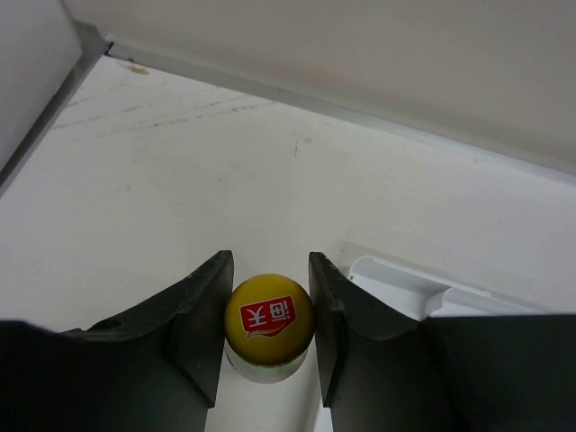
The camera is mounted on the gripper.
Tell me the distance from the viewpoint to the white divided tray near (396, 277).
Close to 35.1cm.
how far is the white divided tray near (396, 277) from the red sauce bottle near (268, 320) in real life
Best guess: 25.9cm.
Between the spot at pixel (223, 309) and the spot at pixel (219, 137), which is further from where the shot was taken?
It's the spot at pixel (219, 137).
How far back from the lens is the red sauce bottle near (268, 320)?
I'd estimate 12.3cm.
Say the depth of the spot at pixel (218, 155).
It's roughly 42.0cm from the lens.
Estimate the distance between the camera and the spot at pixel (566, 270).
The spot at pixel (566, 270) sits about 39.1cm away.
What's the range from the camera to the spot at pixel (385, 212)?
About 40.4cm.
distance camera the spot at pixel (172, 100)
Roughly 44.9cm from the viewpoint.
